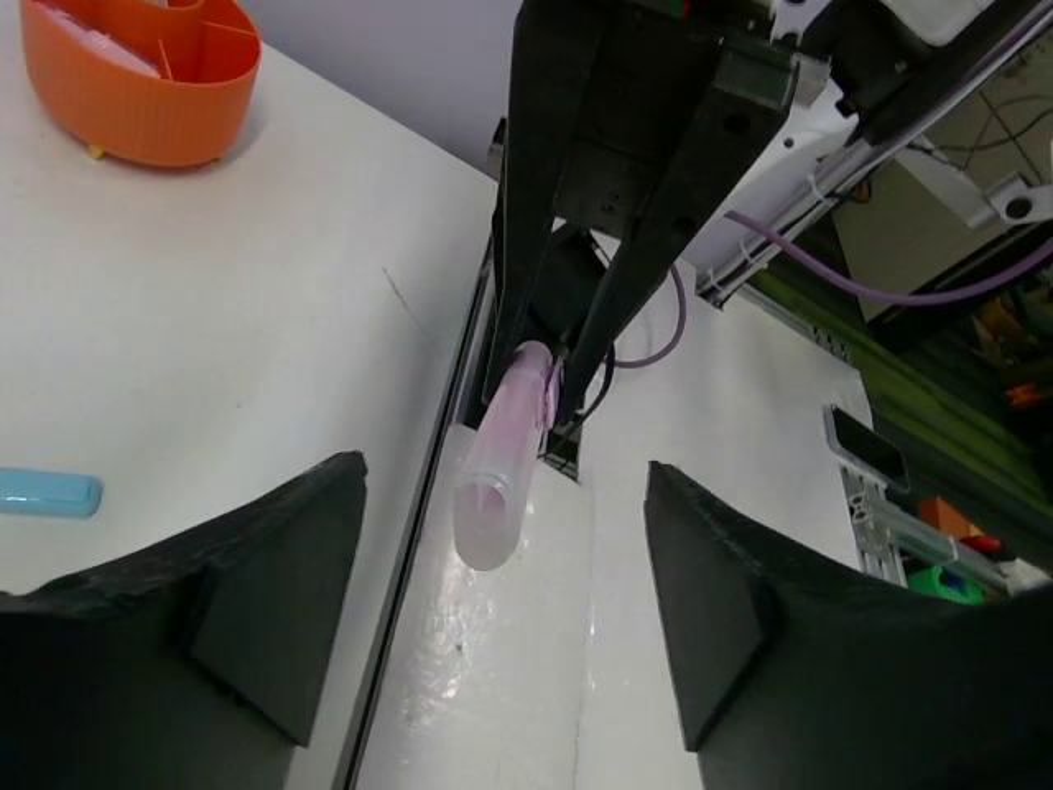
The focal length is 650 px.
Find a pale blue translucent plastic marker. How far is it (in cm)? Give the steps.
Location: (30, 492)
Edges: (48, 516), (51, 473)
Apparent size = sqrt((51 - 48)^2 + (516 - 473)^2) = 43 px
True size: about 2.3 cm
Distance from the camera = focal length * true size / apparent size = 650 * 2.3 / 43 = 34.8 cm
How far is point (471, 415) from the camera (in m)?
0.530
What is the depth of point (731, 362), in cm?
80.1
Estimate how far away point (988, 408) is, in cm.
368.0
